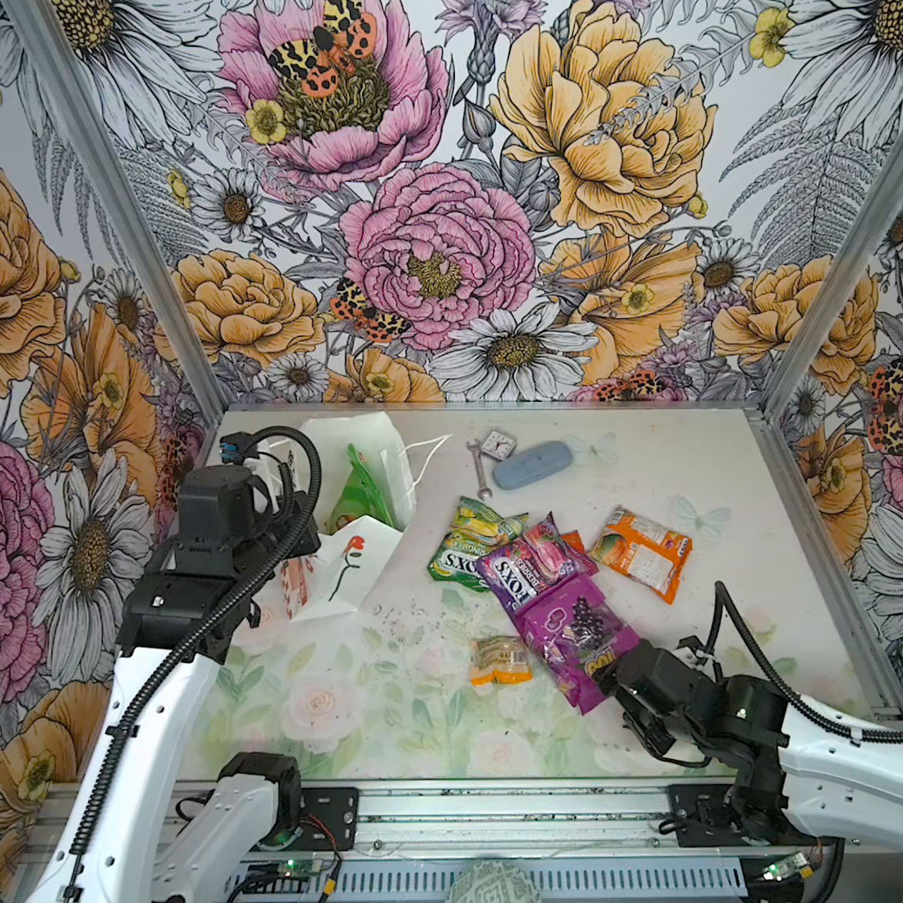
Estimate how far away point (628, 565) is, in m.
0.970
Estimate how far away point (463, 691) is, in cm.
86.0
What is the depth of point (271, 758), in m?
0.686
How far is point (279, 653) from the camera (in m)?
0.890
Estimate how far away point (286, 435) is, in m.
0.562
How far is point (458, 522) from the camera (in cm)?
101.1
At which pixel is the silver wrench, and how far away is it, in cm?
(475, 447), 115.6 cm
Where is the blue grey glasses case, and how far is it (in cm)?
(532, 465), 110.3 cm
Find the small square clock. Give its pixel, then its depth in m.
(499, 446), 1.140 m
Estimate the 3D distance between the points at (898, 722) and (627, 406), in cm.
72.2
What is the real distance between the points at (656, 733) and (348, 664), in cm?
45.0
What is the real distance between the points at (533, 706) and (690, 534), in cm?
42.0
